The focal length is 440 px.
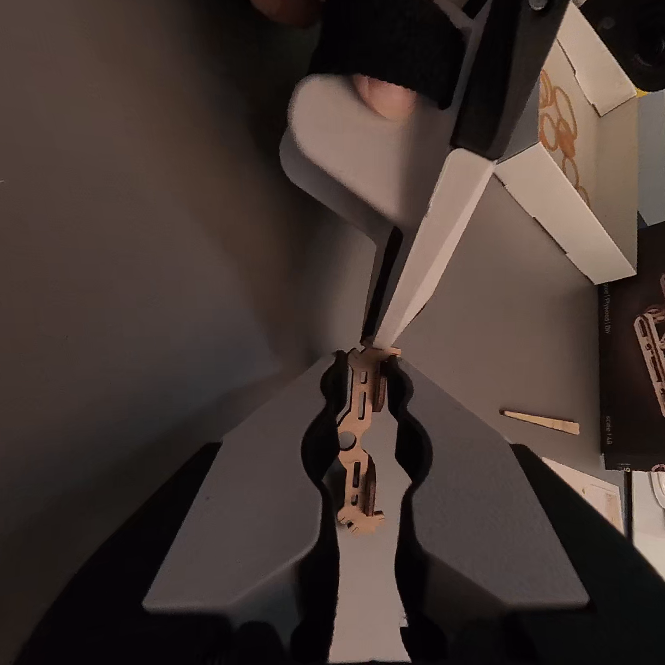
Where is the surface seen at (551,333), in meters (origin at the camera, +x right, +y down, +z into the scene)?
(0.159, 0.004, 0.303)

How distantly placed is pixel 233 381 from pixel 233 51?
119mm

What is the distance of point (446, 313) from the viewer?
0.754 feet

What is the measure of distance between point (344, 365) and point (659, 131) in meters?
0.694

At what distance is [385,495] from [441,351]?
8.0cm

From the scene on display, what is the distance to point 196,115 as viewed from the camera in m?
0.163

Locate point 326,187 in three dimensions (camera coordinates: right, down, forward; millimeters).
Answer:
(0, -47, 161)

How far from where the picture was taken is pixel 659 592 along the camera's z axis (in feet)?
0.182

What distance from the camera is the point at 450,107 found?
0.133m

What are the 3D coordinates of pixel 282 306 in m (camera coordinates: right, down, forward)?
(-0.017, -0.007, 0.168)

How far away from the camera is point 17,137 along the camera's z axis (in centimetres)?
12.9

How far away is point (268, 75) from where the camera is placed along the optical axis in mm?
186

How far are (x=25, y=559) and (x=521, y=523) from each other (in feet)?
0.377

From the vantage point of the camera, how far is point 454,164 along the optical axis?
0.417ft

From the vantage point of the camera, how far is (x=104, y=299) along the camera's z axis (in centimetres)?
13.2

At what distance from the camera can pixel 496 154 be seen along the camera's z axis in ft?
0.416
